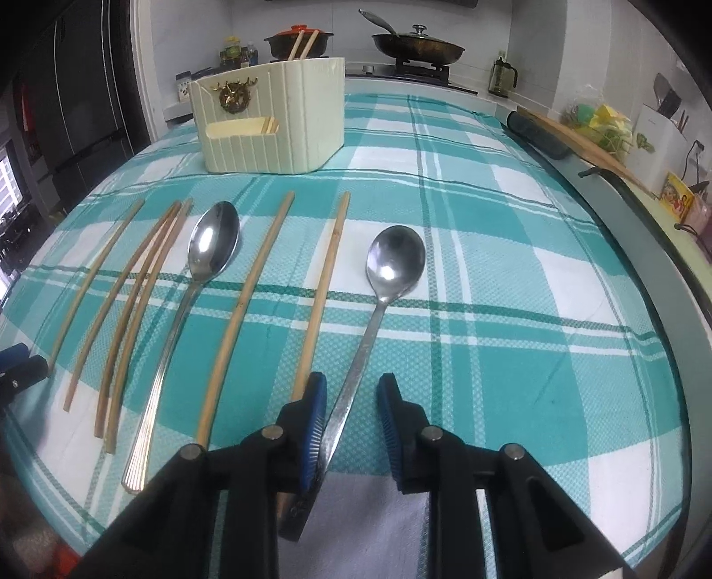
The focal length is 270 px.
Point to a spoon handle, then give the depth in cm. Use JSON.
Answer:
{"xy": [352, 392], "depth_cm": 12.3}

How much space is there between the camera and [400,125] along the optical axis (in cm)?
38.4

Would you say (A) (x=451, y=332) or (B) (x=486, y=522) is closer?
(B) (x=486, y=522)

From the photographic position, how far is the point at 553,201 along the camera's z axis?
25.6cm

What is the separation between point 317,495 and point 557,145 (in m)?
0.52

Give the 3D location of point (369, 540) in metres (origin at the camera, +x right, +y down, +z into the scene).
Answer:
(0.007, 0.093, 0.080)

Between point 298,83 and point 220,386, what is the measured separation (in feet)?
0.80

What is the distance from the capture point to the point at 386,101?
522 millimetres

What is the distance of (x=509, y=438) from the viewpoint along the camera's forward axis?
0.344ft

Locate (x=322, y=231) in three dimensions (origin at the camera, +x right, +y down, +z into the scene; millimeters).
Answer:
(-21, -56, 195)

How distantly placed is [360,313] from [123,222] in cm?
29.1

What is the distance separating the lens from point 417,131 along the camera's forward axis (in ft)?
1.22

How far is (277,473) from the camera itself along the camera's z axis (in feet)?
0.22

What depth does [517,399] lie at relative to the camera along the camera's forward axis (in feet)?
0.38

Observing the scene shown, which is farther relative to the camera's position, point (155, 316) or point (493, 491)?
point (155, 316)

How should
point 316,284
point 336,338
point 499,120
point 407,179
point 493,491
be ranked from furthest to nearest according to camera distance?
point 499,120
point 407,179
point 316,284
point 336,338
point 493,491

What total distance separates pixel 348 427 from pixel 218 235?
0.478 ft

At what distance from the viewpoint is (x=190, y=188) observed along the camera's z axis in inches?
9.81
